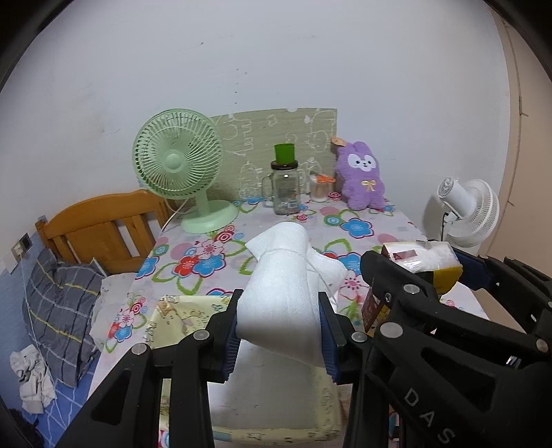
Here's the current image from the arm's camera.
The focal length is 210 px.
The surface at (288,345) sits 90 mm from the camera.
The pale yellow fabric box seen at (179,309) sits 242 mm from the camera.
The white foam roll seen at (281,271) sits 109 mm from the camera.
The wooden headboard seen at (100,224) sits 645 mm from the camera.
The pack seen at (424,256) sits 95 mm from the camera.
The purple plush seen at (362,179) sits 551 mm from the camera.
